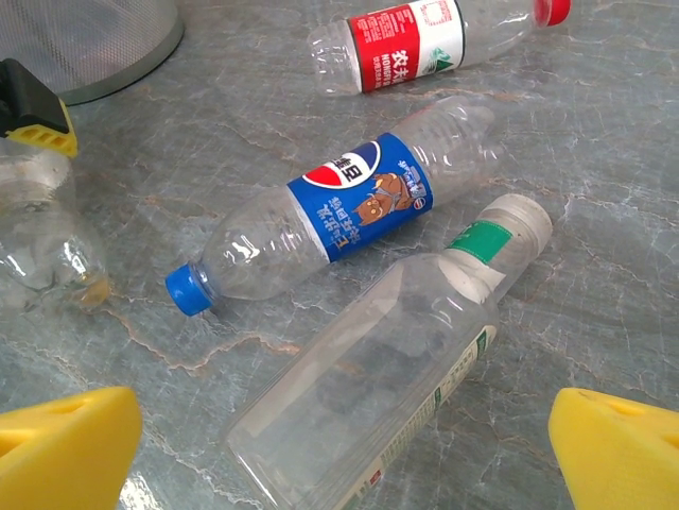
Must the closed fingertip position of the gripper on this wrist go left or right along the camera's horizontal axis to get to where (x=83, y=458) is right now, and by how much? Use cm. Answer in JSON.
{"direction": "left", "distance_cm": 4.8}

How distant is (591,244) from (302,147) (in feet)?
0.764

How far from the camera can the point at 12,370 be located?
0.280 meters

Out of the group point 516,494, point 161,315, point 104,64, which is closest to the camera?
point 516,494

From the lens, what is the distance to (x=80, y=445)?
0.074m

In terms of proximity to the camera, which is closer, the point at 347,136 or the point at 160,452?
the point at 160,452

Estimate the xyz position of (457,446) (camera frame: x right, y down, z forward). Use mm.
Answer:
(58, 100, 211)

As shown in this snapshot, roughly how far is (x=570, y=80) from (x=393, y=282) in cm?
27.5

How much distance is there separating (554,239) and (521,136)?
0.099 meters

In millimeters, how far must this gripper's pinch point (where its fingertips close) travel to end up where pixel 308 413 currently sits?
95

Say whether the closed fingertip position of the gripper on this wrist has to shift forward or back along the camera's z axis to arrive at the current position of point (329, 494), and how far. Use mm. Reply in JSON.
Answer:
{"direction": "forward", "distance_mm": 68}

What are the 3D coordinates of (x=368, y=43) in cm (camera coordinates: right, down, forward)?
(2.0, -17.1, 33.9)

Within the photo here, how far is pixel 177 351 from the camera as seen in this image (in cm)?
26.7

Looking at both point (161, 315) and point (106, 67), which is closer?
point (161, 315)

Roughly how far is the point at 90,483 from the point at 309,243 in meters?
0.180

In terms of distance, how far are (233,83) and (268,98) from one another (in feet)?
0.182

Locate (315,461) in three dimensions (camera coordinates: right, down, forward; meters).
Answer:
(-0.012, 0.086, 0.170)

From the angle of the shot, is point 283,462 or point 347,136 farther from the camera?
point 347,136

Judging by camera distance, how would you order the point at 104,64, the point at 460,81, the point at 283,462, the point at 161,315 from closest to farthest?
the point at 283,462, the point at 161,315, the point at 460,81, the point at 104,64

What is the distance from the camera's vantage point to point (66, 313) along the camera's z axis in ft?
0.982

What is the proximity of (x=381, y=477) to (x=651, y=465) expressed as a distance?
167mm

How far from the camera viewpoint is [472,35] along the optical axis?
0.349 metres

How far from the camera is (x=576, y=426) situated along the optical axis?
8.5 cm

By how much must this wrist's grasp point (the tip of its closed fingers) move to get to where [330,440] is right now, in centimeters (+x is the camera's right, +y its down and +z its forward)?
(-0.6, 4.4, 7.9)

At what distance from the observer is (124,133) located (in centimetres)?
41.5

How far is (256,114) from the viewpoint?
39.7 cm

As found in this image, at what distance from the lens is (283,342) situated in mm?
259
